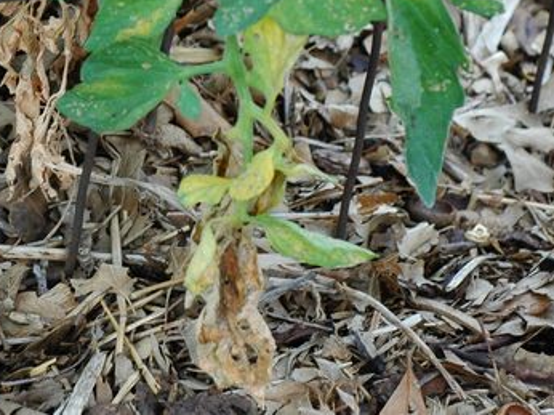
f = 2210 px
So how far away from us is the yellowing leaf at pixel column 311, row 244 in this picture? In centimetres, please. 94.0 centimetres
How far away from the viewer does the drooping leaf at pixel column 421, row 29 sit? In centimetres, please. 91.1 centimetres
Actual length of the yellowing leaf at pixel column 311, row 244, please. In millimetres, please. 53 millimetres
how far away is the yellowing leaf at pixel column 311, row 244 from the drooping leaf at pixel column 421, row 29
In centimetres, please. 10.6 centimetres
